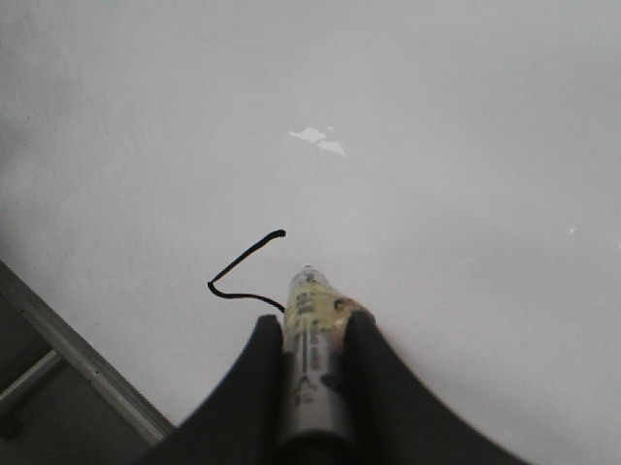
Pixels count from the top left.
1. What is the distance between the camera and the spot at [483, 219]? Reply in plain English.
Roughly 167 millimetres from the viewpoint.
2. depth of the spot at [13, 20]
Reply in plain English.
Roughly 333 millimetres.
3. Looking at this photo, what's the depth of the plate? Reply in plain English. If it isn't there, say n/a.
n/a
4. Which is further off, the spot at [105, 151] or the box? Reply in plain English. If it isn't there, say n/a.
n/a
